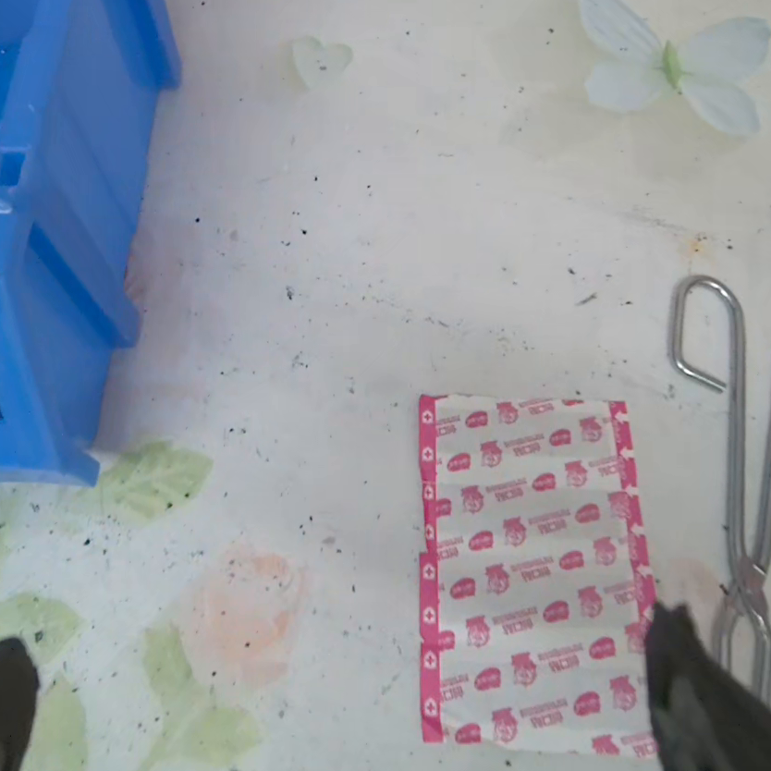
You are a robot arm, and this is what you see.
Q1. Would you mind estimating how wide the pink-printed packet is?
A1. 86 mm

